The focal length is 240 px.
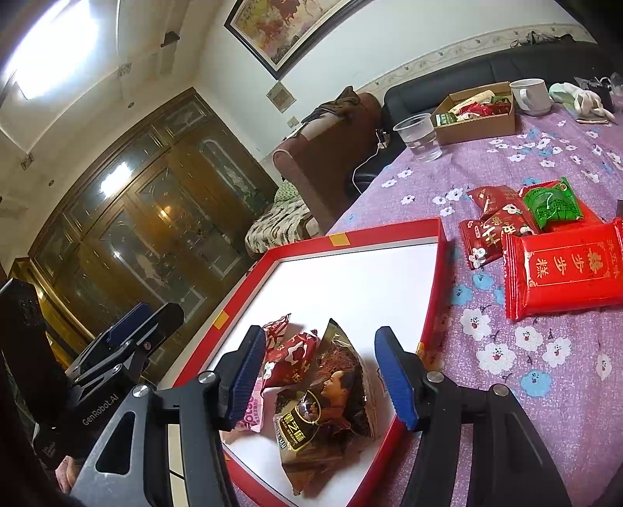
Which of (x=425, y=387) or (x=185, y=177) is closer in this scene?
(x=425, y=387)

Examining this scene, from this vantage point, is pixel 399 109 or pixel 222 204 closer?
pixel 399 109

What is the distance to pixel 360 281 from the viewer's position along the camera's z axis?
23.6cm

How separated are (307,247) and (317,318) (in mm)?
119

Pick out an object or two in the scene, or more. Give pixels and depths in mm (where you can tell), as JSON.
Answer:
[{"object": "flat red cake packet", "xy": [565, 269]}, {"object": "brown translucent packet", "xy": [331, 394], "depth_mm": 122}, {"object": "green packet", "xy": [551, 203]}]

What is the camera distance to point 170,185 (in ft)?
8.004

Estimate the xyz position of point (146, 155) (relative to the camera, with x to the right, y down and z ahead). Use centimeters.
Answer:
(-214.9, -142.8, 219.2)

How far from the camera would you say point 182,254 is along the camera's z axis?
2595mm

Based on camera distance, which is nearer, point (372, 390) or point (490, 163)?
point (372, 390)

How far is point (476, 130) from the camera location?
0.952 ft

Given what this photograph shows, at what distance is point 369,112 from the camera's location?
137.2 cm

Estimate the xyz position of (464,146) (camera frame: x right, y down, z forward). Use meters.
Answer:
(0.249, -0.206, 0.311)

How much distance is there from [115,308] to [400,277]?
10.404 ft

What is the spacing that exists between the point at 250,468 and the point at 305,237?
162.5cm

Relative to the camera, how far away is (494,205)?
17.0 cm

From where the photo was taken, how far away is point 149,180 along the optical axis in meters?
2.267

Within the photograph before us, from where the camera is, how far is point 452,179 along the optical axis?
0.267 metres

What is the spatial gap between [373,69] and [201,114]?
2.467 m
